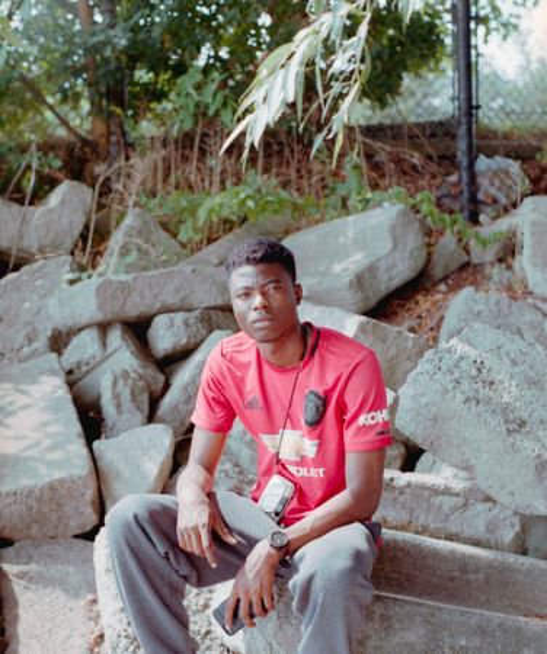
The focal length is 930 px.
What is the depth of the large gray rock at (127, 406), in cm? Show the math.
Opposite edges: (119, 367), (119, 435)
Physical size ≈ 35.2 cm
Size in pixels = 435 - 367 = 68 px
Depth = focal length · physical size / size in pixels = 930 · 35.2 / 68 = 481.4 cm
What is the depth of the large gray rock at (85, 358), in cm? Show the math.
Opposite edges: (62, 368), (105, 332)
Physical size ≈ 32.3 cm
Size in pixels = √((105 - 62)² + (368 - 332)²) = 56 px
Depth = focal length · physical size / size in pixels = 930 · 32.3 / 56 = 536.4 cm
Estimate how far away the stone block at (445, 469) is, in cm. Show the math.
Opposite edges: (414, 468), (472, 479)
Physical size ≈ 25.6 cm
Size in pixels = √((472 - 414)² + (479 - 468)²) = 59 px
Depth = focal length · physical size / size in pixels = 930 · 25.6 / 59 = 403.5 cm
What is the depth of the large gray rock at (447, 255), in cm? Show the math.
Opposite edges: (426, 277), (466, 251)
Physical size ≈ 30.0 cm
Size in pixels = √((466 - 426)² + (277 - 251)²) = 48 px
Depth = focal length · physical size / size in pixels = 930 · 30.0 / 48 = 581.2 cm
